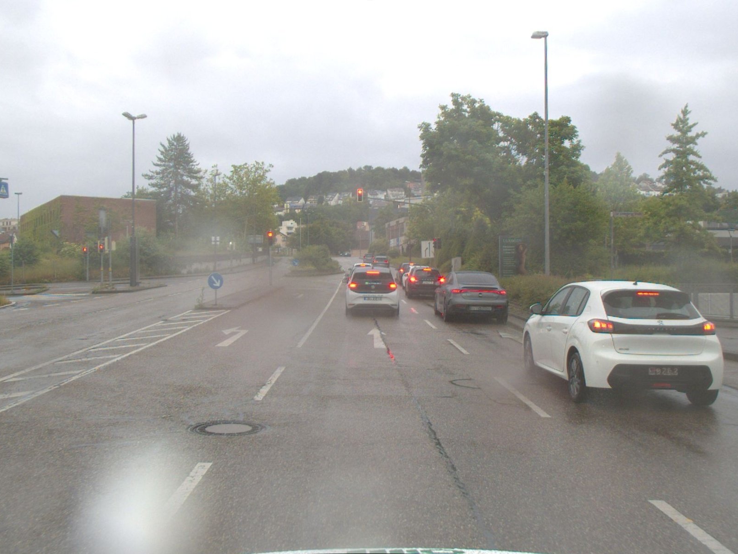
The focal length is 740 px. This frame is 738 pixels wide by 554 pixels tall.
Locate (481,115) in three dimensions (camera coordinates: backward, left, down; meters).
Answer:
(-40.44, -6.10, -8.38)

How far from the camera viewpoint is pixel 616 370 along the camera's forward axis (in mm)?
8434

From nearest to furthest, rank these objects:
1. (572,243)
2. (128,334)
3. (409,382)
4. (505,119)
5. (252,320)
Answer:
(409,382) → (128,334) → (252,320) → (572,243) → (505,119)

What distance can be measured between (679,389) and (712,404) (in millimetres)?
1238

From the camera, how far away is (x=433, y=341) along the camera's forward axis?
53.7 ft

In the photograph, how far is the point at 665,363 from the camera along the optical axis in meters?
7.82

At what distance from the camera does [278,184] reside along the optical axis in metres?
27.5

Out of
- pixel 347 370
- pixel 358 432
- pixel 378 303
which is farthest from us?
pixel 378 303

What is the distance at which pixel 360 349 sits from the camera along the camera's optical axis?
14733 mm

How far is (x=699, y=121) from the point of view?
1756 inches

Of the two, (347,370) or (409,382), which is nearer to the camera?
(409,382)

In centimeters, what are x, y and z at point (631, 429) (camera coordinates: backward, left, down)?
(-766, -270, 149)

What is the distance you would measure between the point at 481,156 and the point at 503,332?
19.8 meters

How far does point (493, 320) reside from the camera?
2193cm

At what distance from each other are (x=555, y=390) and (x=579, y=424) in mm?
2161

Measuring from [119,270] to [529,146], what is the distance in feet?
138

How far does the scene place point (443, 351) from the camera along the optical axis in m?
14.4

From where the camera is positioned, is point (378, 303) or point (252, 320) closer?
point (252, 320)

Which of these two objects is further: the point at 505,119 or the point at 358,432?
the point at 505,119

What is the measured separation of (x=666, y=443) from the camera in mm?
7782

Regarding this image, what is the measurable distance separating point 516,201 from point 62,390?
29.8m

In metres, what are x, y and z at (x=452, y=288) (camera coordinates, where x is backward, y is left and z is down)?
(-22.09, -2.49, 0.33)

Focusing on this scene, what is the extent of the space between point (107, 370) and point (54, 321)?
480 inches
